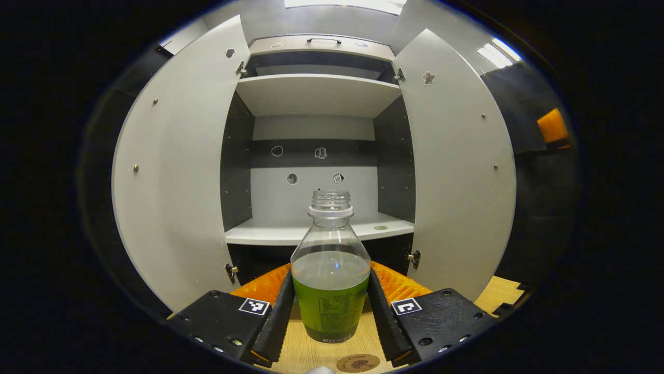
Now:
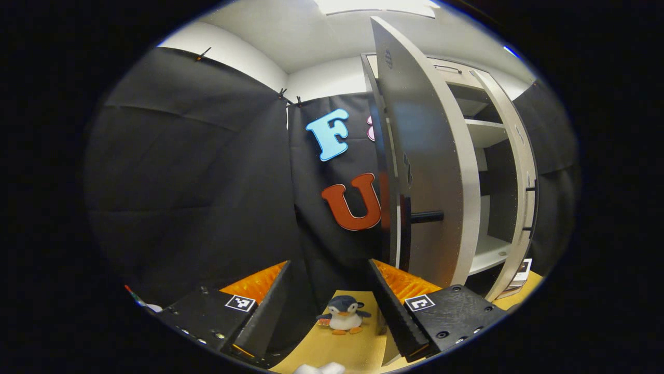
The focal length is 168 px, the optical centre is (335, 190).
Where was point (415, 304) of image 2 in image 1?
on the gripper
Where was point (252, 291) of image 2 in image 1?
on the gripper
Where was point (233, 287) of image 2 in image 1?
on the gripper
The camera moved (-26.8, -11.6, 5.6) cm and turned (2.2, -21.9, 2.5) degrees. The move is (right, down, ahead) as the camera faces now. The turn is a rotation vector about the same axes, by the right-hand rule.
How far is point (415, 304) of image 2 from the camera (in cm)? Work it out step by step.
Match in image 1: it moves with the camera, so can't triangulate
Estimated depth ≈ 6.1 cm
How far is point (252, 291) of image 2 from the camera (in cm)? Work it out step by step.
Match in image 1: it moves with the camera, so can't triangulate
Estimated depth ≈ 8.1 cm
